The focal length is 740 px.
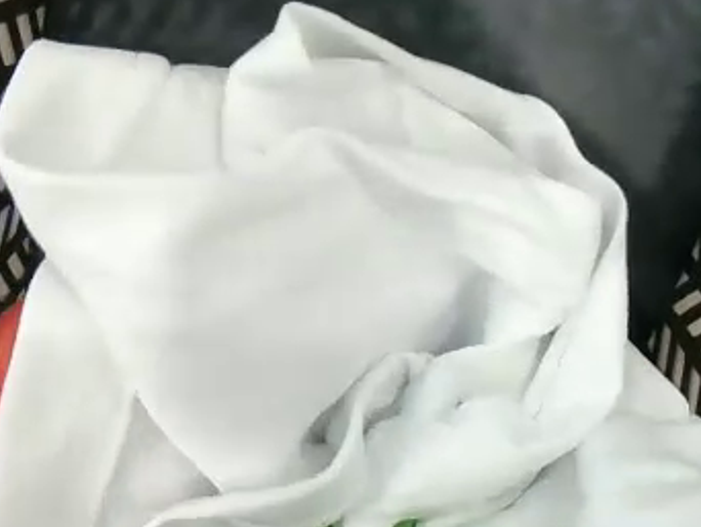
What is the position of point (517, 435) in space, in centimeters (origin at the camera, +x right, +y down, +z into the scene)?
(2.7, 2.7, 11.5)

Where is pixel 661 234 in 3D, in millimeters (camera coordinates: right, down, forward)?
(97, -10, 218)

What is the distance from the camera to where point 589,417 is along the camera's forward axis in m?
0.116

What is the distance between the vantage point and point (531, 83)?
199mm

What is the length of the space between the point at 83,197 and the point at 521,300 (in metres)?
0.072

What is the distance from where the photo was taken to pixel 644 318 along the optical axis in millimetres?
233

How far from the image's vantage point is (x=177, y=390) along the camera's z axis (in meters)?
0.106

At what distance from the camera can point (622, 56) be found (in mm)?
195

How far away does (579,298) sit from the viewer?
0.398 ft

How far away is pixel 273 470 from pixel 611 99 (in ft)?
0.485

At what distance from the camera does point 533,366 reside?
12.2 centimetres

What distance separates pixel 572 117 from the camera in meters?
0.204

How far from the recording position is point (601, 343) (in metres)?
0.118

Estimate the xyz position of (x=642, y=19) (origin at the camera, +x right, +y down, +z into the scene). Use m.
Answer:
(0.081, -0.069, 0.189)

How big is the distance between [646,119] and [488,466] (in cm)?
13.4
